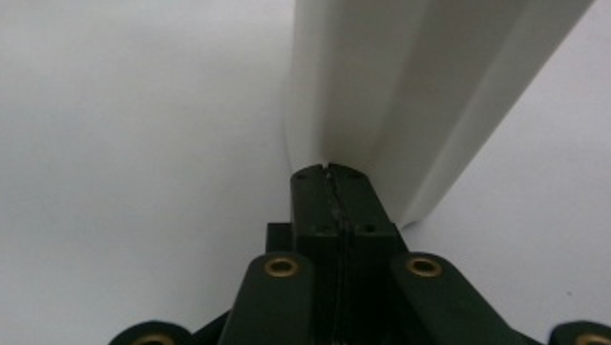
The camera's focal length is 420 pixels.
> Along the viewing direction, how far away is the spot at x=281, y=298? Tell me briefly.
Around 2.5 inches.
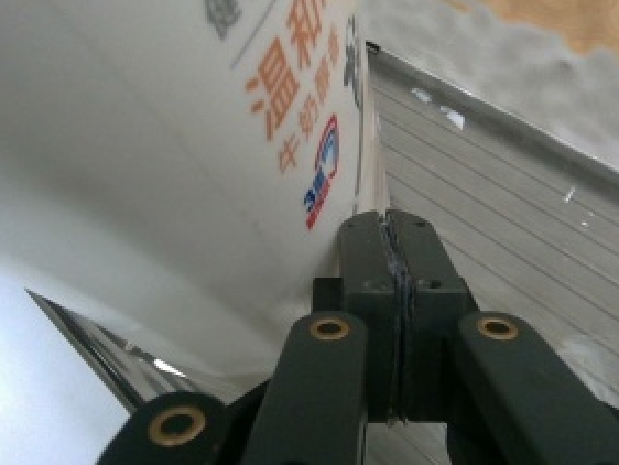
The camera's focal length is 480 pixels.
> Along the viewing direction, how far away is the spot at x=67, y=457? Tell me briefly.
Around 6.5 inches.
